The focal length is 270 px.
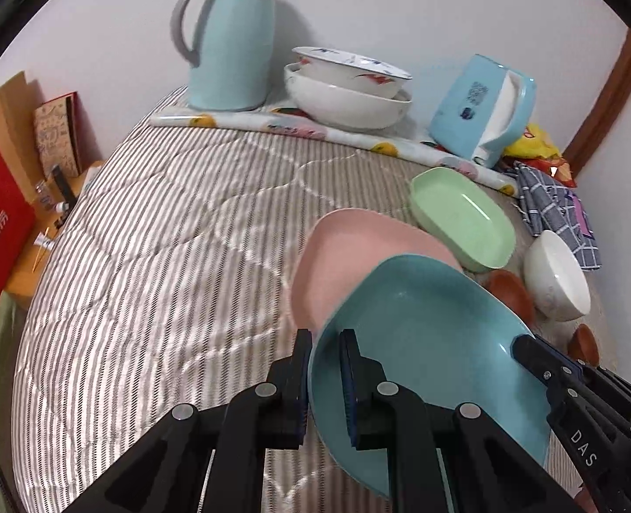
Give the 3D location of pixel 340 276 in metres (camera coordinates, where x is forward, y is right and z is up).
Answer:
(0.218, 0.020, -0.016)

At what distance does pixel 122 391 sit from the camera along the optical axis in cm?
13.3

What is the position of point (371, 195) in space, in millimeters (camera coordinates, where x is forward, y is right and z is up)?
(294, 62, 69)

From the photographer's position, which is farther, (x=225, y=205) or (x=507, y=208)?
(x=507, y=208)

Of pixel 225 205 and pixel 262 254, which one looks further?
pixel 225 205

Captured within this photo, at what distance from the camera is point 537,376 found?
108 mm

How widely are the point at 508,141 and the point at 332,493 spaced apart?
1.544 ft

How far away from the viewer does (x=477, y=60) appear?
30.0 centimetres

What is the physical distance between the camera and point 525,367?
0.395ft

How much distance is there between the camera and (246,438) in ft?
0.177

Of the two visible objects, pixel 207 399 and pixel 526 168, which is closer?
pixel 207 399

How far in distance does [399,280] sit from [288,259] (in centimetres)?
10.1

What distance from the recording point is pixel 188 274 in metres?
0.197

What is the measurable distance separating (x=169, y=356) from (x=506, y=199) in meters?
0.526

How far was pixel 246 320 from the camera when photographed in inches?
7.35

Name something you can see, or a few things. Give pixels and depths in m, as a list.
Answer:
- teal plate [425, 350]: 0.142 m

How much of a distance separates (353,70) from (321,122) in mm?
88

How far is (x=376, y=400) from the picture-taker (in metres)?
0.069
